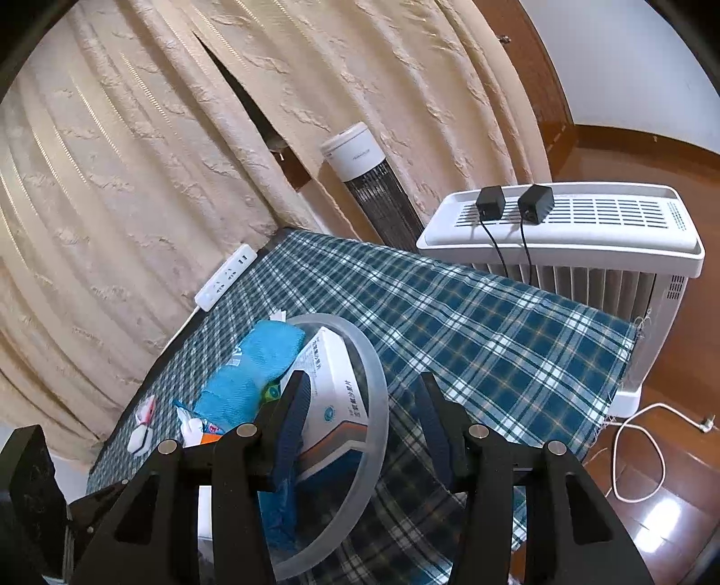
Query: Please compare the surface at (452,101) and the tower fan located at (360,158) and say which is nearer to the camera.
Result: tower fan located at (360,158)
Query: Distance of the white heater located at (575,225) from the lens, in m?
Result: 0.328
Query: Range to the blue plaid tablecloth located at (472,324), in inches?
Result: 7.0
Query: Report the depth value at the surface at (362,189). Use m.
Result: 0.600
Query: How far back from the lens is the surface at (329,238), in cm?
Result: 43.0
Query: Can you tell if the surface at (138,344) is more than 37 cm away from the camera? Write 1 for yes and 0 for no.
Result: 1
